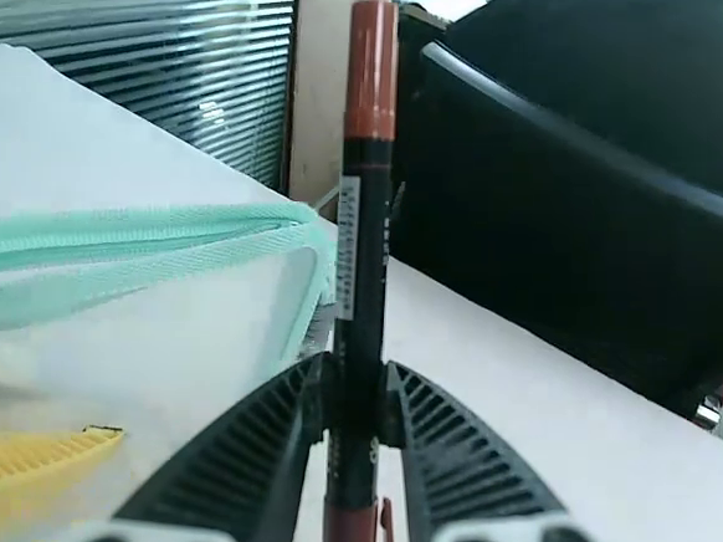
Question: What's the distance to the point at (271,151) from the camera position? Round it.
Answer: 138 centimetres

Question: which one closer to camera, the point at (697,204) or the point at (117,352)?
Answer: the point at (117,352)

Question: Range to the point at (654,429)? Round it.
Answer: 48 centimetres

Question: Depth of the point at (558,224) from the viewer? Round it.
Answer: 54 centimetres

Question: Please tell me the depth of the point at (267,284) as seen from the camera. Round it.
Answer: 49 centimetres

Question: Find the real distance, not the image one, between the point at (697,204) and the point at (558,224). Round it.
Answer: 12 centimetres

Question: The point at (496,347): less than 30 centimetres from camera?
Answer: no

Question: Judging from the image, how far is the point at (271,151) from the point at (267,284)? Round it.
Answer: 95 centimetres

